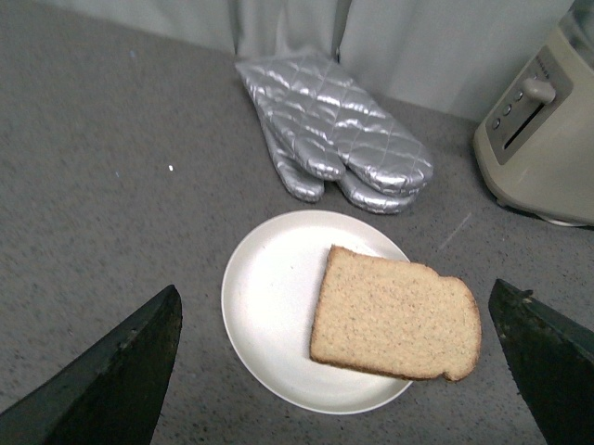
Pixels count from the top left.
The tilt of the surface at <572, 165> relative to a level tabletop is 90 deg.
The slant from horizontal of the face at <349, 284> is 9 deg.
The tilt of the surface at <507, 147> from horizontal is 90 deg.
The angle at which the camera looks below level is 50 deg.
